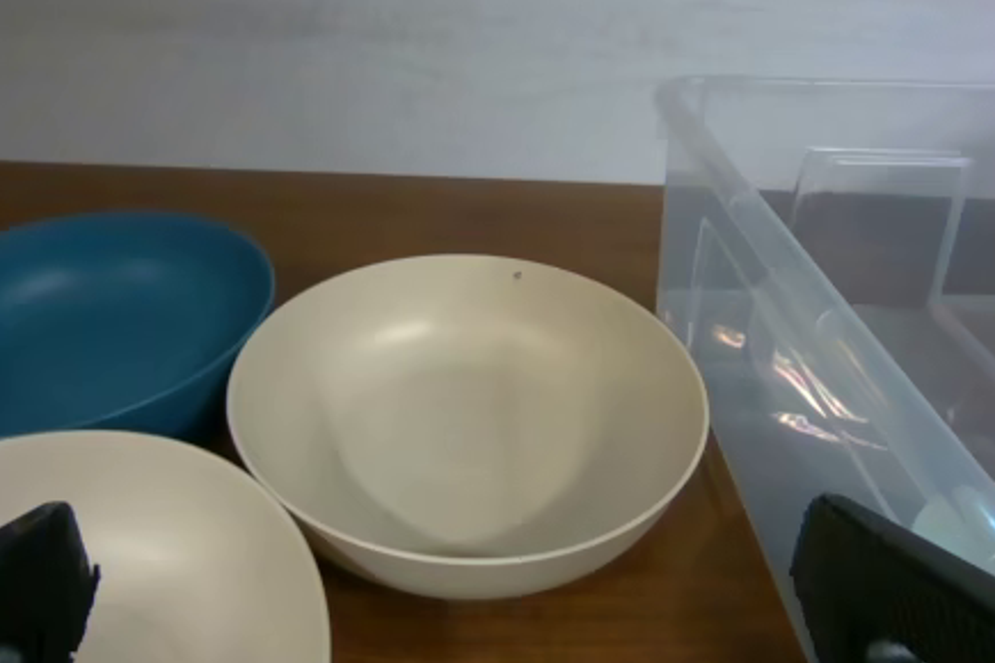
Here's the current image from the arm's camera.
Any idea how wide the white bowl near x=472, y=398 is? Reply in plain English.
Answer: Close to 188 mm.
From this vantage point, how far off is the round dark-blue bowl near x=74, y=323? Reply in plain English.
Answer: Maybe 430 mm.
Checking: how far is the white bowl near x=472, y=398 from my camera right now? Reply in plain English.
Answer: Looks like 380 mm.
